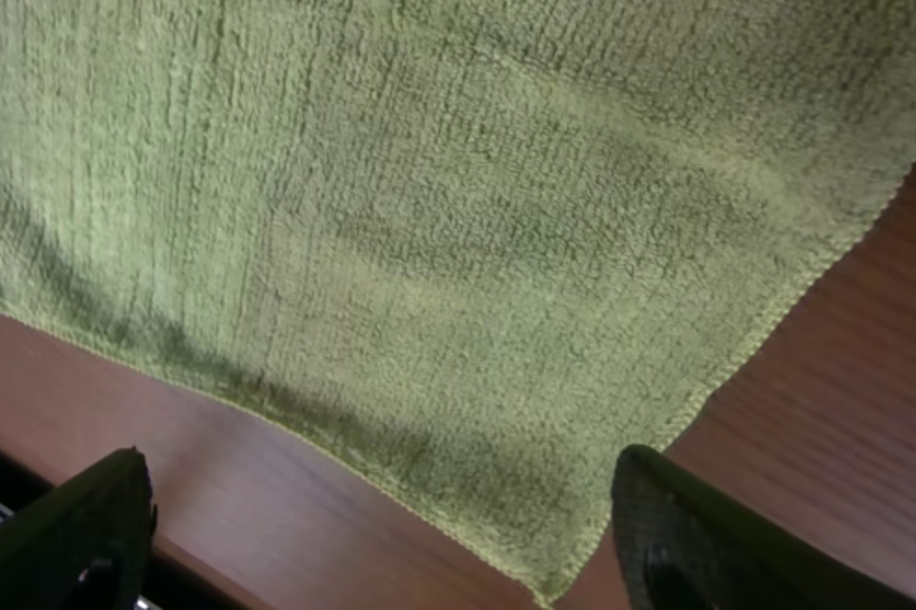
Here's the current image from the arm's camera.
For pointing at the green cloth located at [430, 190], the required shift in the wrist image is up.
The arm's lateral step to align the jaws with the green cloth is 16 mm to the right.
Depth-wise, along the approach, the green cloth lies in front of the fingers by 100 mm.
